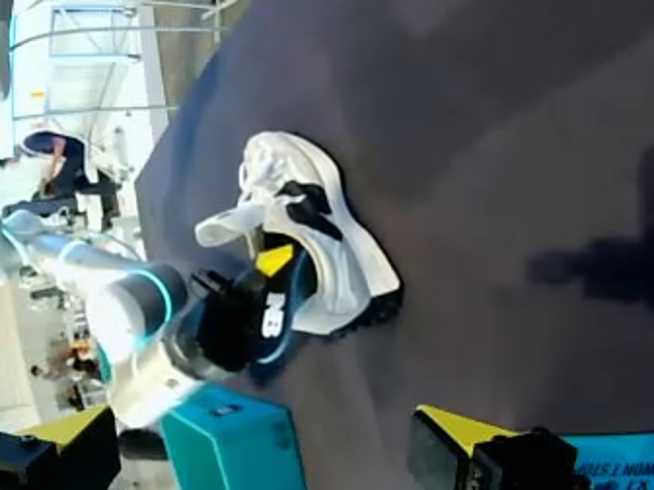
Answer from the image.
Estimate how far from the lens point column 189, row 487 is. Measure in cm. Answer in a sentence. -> Point column 189, row 487 lies at roughly 81.3cm from the camera.
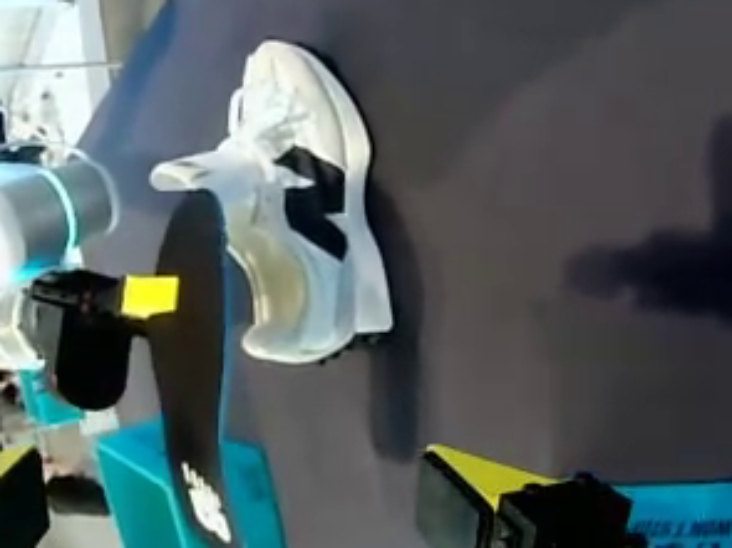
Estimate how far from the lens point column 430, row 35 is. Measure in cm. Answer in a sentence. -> Point column 430, row 35 lies at roughly 37.8cm from the camera.
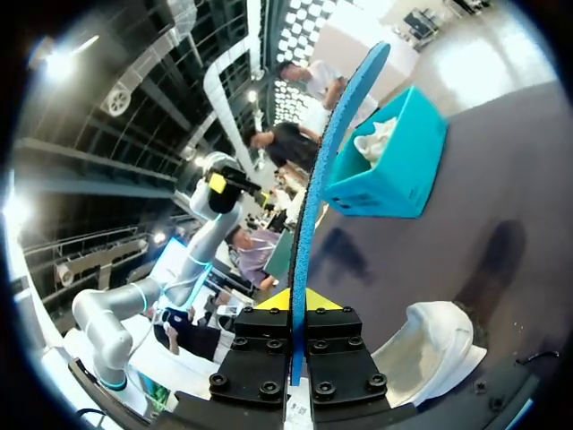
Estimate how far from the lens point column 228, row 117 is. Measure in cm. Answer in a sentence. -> Point column 228, row 117 lies at roughly 524.3cm from the camera.
